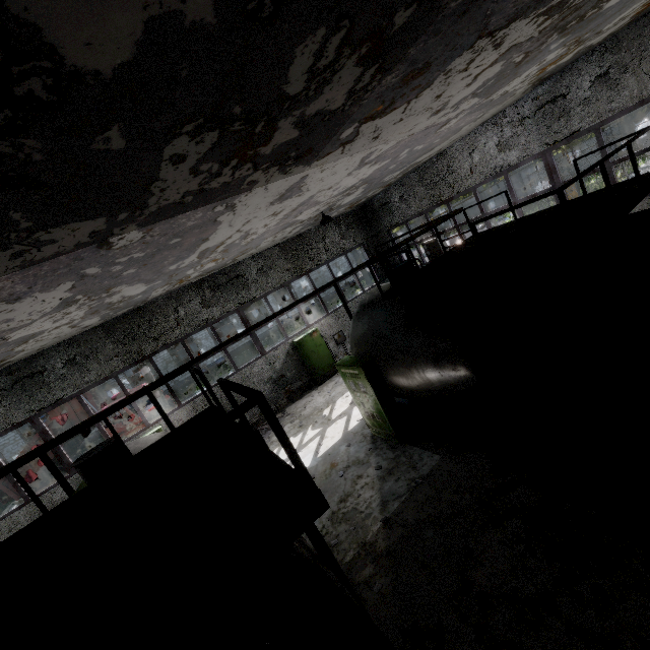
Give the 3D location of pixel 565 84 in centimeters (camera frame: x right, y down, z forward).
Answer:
(704, -704, 952)

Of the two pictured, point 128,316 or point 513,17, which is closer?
point 513,17

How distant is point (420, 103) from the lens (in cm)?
585

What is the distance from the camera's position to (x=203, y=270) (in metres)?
12.1

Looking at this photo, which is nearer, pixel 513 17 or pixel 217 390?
pixel 513 17

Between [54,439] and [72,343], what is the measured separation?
21.1 ft

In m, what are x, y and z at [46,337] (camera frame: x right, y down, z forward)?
(-8.08, 0.37, 9.41)

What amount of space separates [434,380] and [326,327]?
32.2 ft

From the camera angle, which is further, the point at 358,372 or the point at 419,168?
the point at 419,168

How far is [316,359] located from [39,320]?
34.5 feet

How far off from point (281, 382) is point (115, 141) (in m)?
13.2

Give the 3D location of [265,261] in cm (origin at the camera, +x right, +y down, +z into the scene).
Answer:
(-280, -299, 1530)

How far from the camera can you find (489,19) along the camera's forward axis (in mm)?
4023

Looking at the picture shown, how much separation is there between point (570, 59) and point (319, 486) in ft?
43.1

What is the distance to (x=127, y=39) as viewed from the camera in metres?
1.92

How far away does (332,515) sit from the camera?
7.49 meters

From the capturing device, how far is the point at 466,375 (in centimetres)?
632

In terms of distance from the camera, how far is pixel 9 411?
35.1 feet

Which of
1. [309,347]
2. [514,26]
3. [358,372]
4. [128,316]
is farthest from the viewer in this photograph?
[309,347]

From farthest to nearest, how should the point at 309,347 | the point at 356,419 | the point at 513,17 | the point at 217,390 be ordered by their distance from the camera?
the point at 309,347, the point at 217,390, the point at 356,419, the point at 513,17

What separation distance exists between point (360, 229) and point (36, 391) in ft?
51.4

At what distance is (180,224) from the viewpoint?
5.68 metres

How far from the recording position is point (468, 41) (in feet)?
14.2
